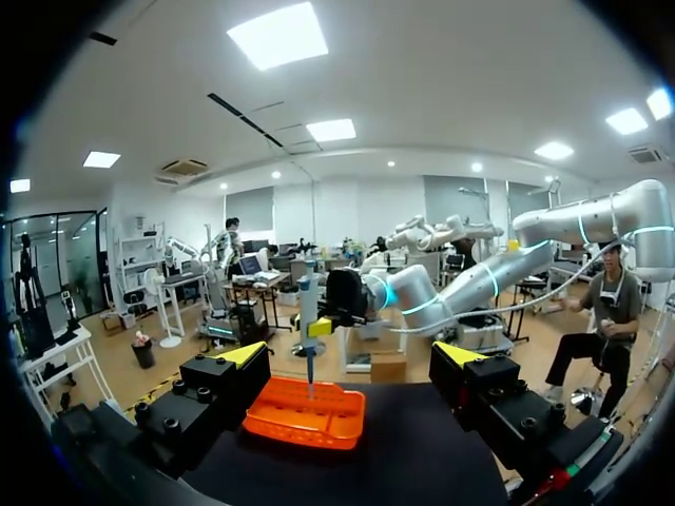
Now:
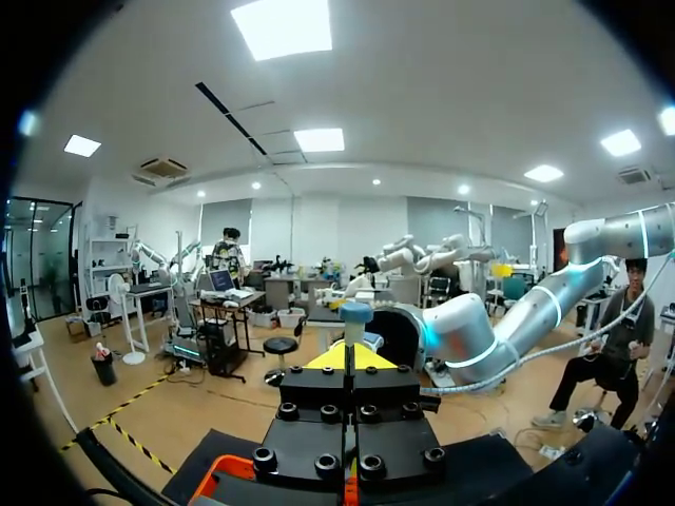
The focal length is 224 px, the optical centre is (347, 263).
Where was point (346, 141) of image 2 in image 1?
[357, 130]
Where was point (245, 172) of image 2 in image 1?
[264, 163]
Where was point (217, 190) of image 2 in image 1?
[239, 181]
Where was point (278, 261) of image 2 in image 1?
[302, 244]
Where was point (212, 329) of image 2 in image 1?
[243, 309]
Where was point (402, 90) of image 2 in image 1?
[401, 80]
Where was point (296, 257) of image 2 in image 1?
[319, 239]
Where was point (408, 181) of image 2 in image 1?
[422, 162]
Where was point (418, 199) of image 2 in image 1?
[434, 177]
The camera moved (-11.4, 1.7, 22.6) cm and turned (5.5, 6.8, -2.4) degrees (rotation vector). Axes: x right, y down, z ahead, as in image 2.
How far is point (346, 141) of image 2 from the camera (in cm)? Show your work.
Match in image 1: (357, 130)
Lens distortion: too large to triangulate
Depth by eye ≈ 265.1 cm
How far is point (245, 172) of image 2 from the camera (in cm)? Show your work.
Match in image 1: (264, 163)
Lens distortion: too large to triangulate
Depth by eye ≈ 326.1 cm
